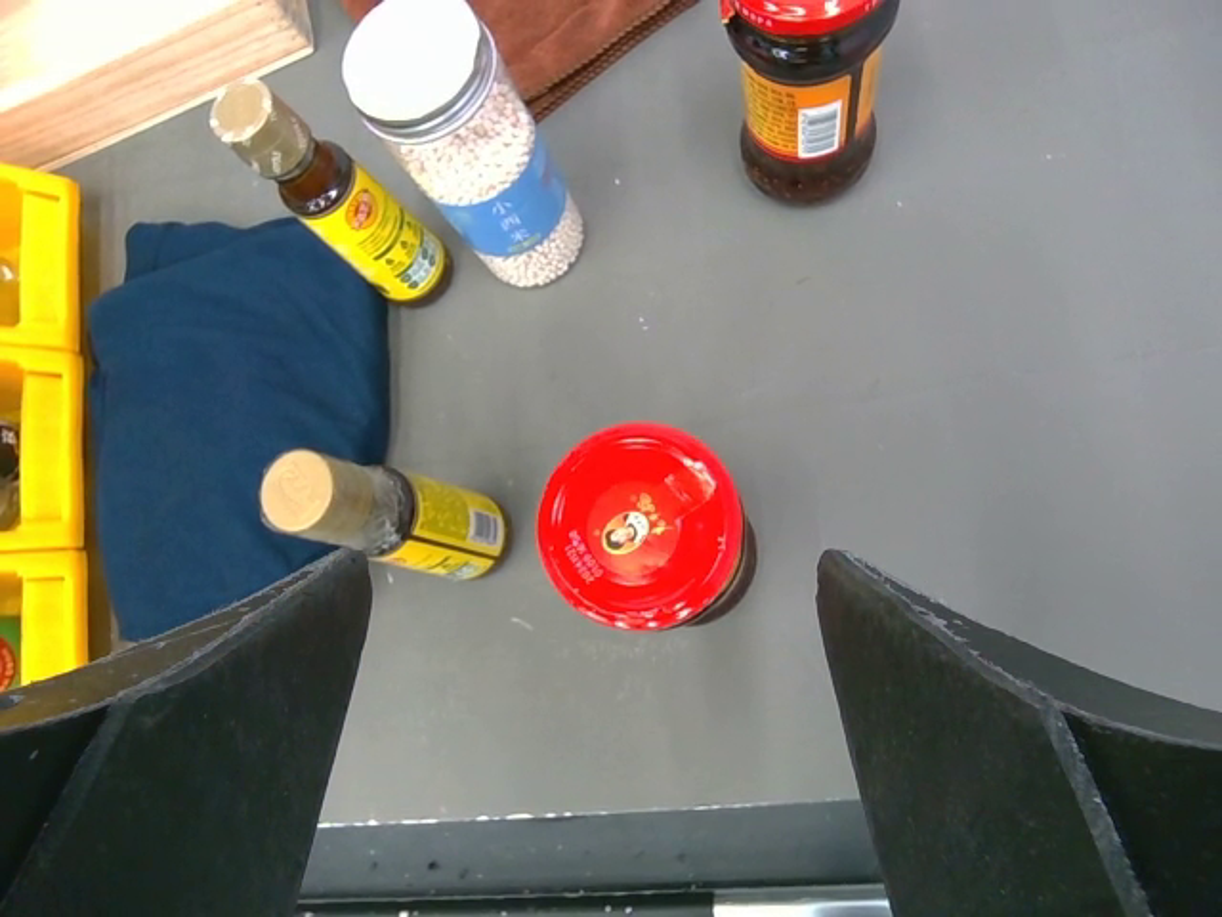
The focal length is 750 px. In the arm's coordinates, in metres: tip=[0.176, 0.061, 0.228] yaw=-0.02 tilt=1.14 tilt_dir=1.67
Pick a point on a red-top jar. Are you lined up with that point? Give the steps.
Red-top jar: at (646, 543)
Spot straight below the gripper: (663, 598)
Offset right in the picture ≈ -0.005 m
Offset up in the picture ≈ 0.017 m
Picture right, in the arm's axes = (cos(yaw), sin(yaw)) = (cos(-0.02), sin(-0.02)) = (1.000, -0.020)
Picture up, in the arm's axes = (-sin(yaw), cos(yaw)) = (0.020, 1.000)
Move = offset right × picture right + offset up × picture up = -0.005 × (1.000, -0.020) + 0.017 × (0.020, 1.000) = (-0.005, 0.017) m
New position = tip + move = (0.176, 0.061) + (-0.005, 0.017) = (0.171, 0.078) m
Length of the move = √((-0.005)² + 0.017²) = 0.018 m
Lined up (within 0.02 m)? 0.018 < 0.02, so yes
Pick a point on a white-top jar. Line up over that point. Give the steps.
White-top jar: at (430, 86)
Spot straight below the gripper: (663, 598)
Offset right in the picture ≈ -0.082 m
Offset up in the picture ≈ 0.184 m
Picture right, in the arm's axes = (cos(yaw), sin(yaw)) = (cos(-0.02), sin(-0.02)) = (1.000, -0.020)
Picture up, in the arm's axes = (-sin(yaw), cos(yaw)) = (0.020, 1.000)
Move = offset right × picture right + offset up × picture up = -0.082 × (1.000, -0.020) + 0.184 × (0.020, 1.000) = (-0.078, 0.186) m
New position = tip + move = (0.176, 0.061) + (-0.078, 0.186) = (0.098, 0.247) m
Length of the move = √((-0.078)² + 0.186²) = 0.202 m
Lined up to begin with (within 0.02 m)? 0.202 ≥ 0.02, so no
